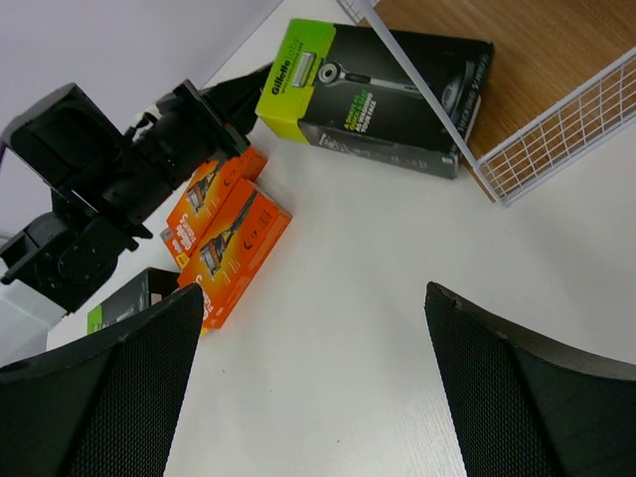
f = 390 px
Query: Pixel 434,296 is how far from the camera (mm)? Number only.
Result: 139
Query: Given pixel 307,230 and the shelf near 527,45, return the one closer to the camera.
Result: shelf near 527,45
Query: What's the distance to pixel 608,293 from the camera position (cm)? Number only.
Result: 26
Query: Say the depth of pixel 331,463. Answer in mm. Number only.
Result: 355
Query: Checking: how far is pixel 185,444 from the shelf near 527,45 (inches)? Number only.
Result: 22
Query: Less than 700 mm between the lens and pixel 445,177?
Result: Yes.
